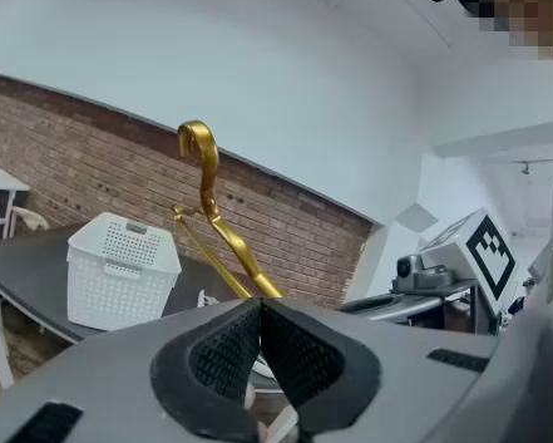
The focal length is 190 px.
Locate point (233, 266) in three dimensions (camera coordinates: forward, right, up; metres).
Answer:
(1.178, -0.268, -0.292)

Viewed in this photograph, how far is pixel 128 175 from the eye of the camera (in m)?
0.911

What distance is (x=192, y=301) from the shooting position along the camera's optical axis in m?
0.665

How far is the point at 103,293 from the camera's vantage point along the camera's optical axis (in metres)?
0.307

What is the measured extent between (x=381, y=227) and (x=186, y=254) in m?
1.425

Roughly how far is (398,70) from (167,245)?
7.126 feet

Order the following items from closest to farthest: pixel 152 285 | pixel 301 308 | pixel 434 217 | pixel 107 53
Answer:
1. pixel 301 308
2. pixel 152 285
3. pixel 107 53
4. pixel 434 217

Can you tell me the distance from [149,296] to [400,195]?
160.7cm

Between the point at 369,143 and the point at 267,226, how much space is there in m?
0.928

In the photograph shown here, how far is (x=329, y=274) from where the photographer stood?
1423mm

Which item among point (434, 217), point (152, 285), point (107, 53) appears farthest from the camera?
point (434, 217)

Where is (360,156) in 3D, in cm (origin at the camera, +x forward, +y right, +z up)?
(121.5, 58.6, 44.0)

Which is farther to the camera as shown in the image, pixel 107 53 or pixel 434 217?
pixel 434 217

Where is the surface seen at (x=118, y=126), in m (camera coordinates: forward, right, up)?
(0.844, -0.962, 0.574)

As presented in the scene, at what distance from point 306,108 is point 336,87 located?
0.318 m

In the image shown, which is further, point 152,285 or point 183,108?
point 183,108

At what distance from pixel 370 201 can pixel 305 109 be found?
2.536 ft

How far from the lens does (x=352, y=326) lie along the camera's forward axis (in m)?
0.074

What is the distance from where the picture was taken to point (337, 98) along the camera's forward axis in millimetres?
1112

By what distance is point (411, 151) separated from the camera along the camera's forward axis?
4.454 feet

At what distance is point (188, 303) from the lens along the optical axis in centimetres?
64.3

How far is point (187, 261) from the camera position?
1011mm

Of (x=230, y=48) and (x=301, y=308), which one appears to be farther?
(x=230, y=48)
